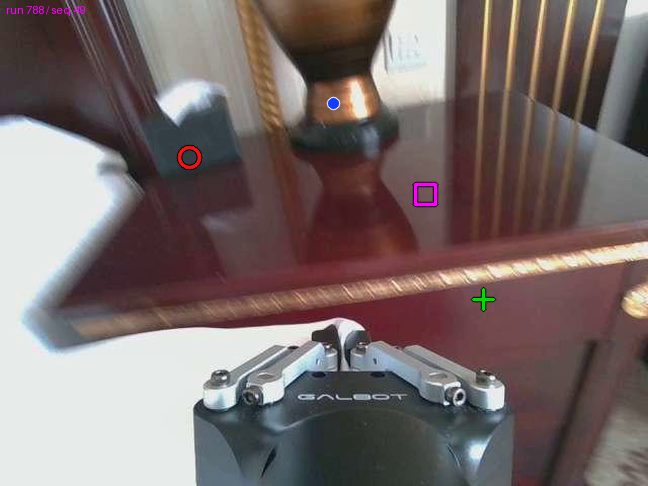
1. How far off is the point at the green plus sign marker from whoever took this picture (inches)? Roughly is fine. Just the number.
15
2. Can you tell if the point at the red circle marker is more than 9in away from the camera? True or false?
True
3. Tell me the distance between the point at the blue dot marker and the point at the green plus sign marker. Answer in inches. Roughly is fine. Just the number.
13
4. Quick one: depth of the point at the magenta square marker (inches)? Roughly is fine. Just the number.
17
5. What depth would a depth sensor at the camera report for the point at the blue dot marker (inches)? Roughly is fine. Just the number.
21
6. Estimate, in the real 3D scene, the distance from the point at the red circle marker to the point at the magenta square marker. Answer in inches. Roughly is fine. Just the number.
13
